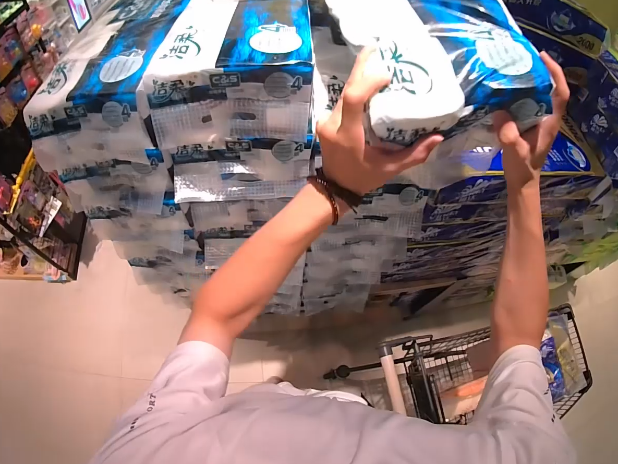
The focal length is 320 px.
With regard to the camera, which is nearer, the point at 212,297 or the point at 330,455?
the point at 330,455

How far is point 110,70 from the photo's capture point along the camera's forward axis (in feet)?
1.041

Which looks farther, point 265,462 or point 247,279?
point 247,279

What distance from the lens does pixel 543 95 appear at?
0.751 feet

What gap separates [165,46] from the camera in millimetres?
335

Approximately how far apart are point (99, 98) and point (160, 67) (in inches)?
3.32

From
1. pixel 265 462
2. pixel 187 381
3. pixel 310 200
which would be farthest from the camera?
pixel 310 200

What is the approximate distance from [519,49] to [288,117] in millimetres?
284

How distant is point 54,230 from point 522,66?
207.2 centimetres

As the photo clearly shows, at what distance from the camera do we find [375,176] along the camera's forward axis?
1.061ft

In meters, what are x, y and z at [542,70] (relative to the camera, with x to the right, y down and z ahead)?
(0.231, -0.158, 0.226)

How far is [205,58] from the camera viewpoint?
0.322 meters

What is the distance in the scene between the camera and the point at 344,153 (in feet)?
1.020

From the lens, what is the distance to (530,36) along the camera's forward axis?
480mm

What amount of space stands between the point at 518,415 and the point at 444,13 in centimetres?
45.3

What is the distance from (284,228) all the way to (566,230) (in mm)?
910

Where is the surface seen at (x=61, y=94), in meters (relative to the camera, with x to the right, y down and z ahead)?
(-0.327, -0.177, 0.299)

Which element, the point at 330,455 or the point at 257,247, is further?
the point at 257,247

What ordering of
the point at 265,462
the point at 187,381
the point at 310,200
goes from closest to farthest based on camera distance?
the point at 265,462
the point at 187,381
the point at 310,200

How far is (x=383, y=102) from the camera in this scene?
0.882 feet

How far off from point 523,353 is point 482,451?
0.159m

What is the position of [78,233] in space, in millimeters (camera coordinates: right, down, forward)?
(-1392, 21, 1574)

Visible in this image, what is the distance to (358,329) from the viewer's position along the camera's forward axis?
4.963ft
